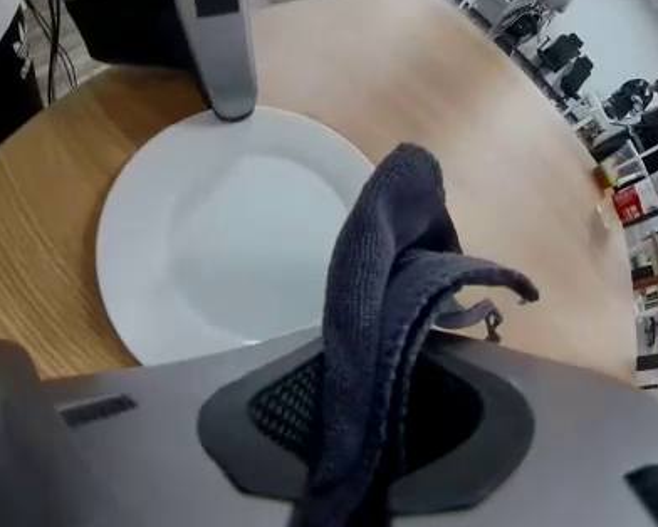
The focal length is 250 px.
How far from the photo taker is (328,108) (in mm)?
163

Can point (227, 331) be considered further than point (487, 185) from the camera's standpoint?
No

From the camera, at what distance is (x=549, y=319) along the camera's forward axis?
195mm

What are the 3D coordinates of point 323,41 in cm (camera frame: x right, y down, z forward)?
(-1.2, -20.2, 17.8)

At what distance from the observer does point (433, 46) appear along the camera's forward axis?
249 mm

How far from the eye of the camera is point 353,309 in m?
0.078

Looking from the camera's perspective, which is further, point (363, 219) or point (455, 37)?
point (455, 37)

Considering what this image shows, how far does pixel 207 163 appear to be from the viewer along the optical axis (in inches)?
4.52

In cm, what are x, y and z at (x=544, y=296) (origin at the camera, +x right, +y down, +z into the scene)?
(20.5, 4.3, 20.0)

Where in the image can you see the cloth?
(388, 281)

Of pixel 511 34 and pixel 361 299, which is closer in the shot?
pixel 361 299

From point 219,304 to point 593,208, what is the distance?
58.5 cm

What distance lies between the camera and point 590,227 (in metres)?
0.290

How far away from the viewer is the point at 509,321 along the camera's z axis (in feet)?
0.576

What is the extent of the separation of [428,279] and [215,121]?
125 mm

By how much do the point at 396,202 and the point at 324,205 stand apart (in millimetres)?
59

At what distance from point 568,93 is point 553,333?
5423mm

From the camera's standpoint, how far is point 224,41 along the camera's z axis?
81 millimetres
